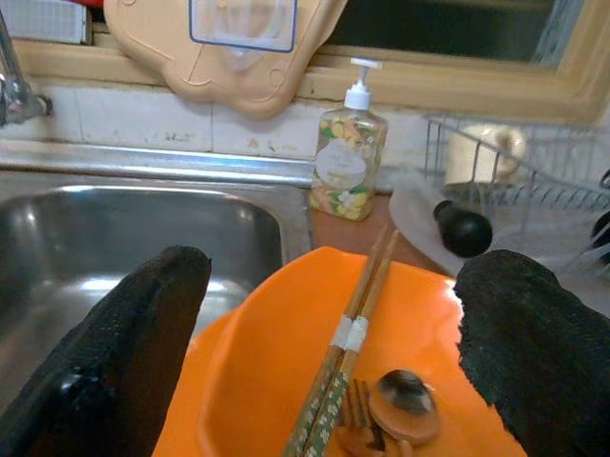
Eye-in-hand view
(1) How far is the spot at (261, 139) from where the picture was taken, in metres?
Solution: The spot at (261, 139) lies at roughly 0.560 metres from the camera.
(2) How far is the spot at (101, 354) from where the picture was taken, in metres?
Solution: The spot at (101, 354) lies at roughly 0.059 metres from the camera.
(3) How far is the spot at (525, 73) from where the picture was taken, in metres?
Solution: The spot at (525, 73) lies at roughly 0.584 metres from the camera.
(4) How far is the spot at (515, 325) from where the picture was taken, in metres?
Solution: The spot at (515, 325) lies at roughly 0.076 metres from the camera.
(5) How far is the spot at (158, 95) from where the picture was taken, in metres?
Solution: The spot at (158, 95) lies at roughly 0.528 metres from the camera.
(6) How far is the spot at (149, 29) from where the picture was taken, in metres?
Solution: The spot at (149, 29) lies at roughly 0.483 metres from the camera.
